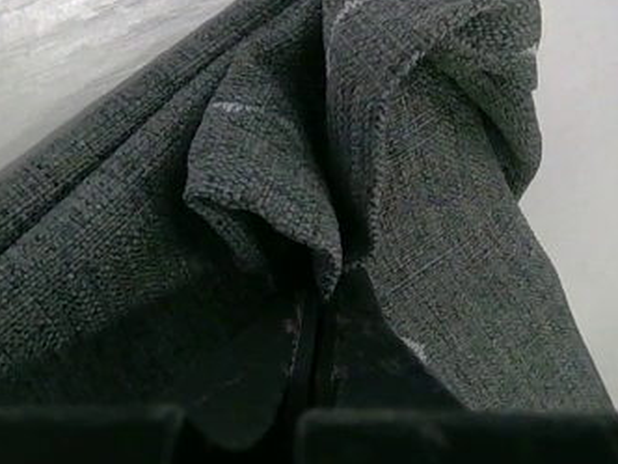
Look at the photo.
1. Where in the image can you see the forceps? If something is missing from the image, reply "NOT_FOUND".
NOT_FOUND
2. depth of point (200,312)
In cm, please. Just the number.
14
3. Give a pixel on the cloth, and its distance along the optical axis in cm. If something is missing from the image, reply "NOT_FOUND".
(408,129), 15 cm
4. What's the camera depth reading for point (157,232) in cm? Just the number.
13
